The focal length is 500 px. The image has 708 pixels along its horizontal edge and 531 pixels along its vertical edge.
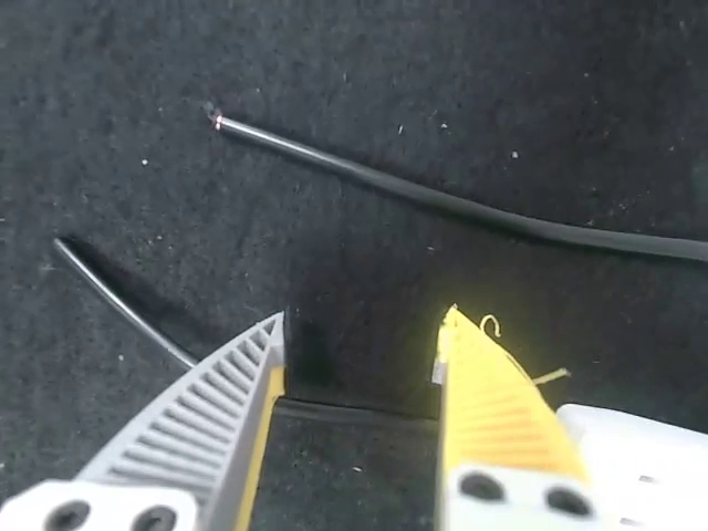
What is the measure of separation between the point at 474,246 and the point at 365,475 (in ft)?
0.22

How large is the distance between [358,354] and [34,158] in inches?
3.77

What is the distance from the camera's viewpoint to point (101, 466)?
0.08 metres

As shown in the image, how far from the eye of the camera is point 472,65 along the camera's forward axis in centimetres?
12.6

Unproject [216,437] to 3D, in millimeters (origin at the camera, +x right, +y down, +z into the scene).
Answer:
(-22, 31, 87)

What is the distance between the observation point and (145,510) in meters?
0.07

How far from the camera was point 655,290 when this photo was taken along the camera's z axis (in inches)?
5.29

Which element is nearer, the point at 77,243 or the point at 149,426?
the point at 149,426

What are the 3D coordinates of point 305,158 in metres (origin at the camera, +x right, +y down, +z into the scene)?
(-0.009, -0.025, 0.127)

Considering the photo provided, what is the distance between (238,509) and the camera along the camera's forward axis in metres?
0.09

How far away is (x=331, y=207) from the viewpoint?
12.9 cm

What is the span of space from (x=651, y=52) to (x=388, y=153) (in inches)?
2.78

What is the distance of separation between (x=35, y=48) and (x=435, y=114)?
0.326 feet

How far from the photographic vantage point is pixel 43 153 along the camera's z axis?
12.6 cm

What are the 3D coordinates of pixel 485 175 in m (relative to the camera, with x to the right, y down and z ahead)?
(0.037, -0.021, 0.129)

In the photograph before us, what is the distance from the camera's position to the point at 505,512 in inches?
2.66

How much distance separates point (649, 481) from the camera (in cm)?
11.0

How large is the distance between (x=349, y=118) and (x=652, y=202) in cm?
8.2

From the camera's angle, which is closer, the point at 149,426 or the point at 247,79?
the point at 149,426

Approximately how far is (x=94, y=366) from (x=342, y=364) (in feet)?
0.21
